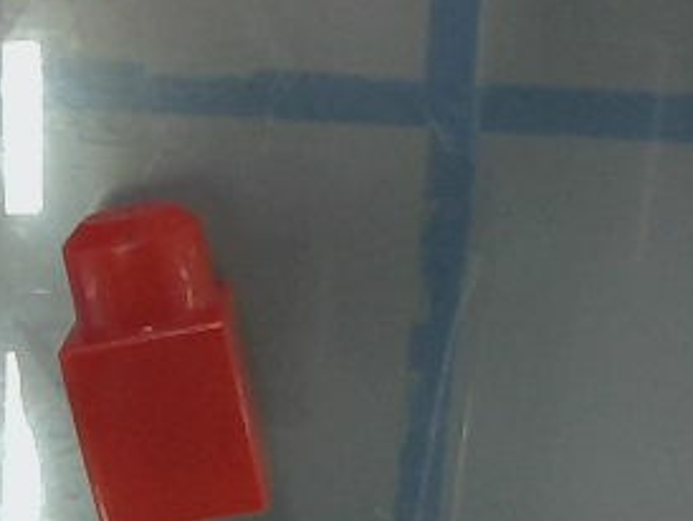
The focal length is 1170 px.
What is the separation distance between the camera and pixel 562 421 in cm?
25.2

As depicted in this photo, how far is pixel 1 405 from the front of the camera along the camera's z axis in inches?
9.47

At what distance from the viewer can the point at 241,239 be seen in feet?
0.777

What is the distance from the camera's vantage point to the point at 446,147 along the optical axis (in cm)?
23.6

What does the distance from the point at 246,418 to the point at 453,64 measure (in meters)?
0.080

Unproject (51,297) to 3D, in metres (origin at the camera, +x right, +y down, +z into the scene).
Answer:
(-0.060, 0.008, 0.236)

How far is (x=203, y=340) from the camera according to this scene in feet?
0.670

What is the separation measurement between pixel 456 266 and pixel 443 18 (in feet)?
0.164

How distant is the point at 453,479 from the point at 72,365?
0.091 meters

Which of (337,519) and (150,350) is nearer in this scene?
(150,350)

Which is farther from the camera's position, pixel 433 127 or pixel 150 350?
pixel 433 127

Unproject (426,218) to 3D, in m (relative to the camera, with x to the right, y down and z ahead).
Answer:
(0.016, -0.008, 0.239)

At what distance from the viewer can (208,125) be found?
230 mm

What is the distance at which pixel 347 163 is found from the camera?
235 mm

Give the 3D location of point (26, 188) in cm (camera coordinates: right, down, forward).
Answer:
(-6.4, -1.4, 23.0)

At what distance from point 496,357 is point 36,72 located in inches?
4.34

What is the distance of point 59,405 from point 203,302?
2.05 inches

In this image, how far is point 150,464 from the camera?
20.8 cm

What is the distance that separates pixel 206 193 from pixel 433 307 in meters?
0.052

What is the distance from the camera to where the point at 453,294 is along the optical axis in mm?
243
